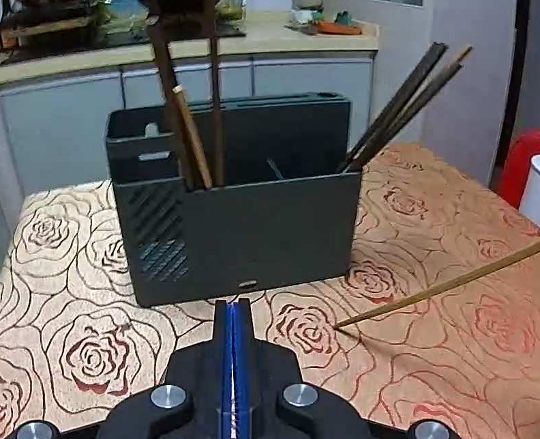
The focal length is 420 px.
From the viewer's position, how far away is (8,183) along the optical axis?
1.104m

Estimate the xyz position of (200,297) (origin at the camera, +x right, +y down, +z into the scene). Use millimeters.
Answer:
(-63, 72, 380)

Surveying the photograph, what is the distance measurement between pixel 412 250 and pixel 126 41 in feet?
3.439

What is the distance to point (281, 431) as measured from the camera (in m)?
0.076

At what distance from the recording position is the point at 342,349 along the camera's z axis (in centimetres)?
33.3

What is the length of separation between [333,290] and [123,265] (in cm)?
21.4

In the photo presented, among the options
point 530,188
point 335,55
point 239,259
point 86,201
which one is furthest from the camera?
point 335,55

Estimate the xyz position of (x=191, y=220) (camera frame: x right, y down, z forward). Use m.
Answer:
(-0.062, 0.001, 0.333)

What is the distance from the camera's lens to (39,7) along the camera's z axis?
3.361 ft

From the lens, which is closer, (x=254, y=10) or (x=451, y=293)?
(x=451, y=293)

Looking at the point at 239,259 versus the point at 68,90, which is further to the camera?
the point at 68,90

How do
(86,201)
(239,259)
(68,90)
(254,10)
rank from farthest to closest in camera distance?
(254,10) > (68,90) > (86,201) > (239,259)

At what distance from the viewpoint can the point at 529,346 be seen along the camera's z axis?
0.323 m

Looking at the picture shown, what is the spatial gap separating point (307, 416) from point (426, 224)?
460mm

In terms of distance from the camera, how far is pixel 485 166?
1.178m

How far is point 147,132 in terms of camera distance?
1.186 ft

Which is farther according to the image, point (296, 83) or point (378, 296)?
point (296, 83)

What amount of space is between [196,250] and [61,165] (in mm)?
970

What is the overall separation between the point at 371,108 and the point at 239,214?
1068 millimetres

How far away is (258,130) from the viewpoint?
35.2cm

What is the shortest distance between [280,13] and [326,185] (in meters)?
1.472

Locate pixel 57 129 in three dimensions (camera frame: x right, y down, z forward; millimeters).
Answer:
(-598, -256, 1066)

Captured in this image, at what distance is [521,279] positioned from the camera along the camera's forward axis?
0.404 meters
